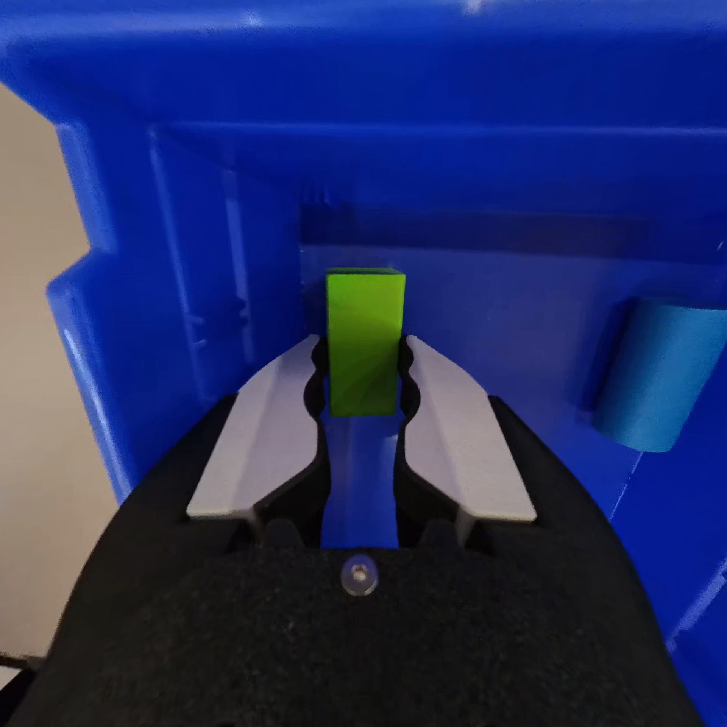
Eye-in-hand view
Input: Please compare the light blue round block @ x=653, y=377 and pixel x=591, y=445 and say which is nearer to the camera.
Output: Going with the light blue round block @ x=653, y=377.
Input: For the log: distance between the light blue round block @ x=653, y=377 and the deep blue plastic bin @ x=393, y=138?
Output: About 0.139 m, straight-line.
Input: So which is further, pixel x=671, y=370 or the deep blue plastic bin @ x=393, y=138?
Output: I think pixel x=671, y=370.
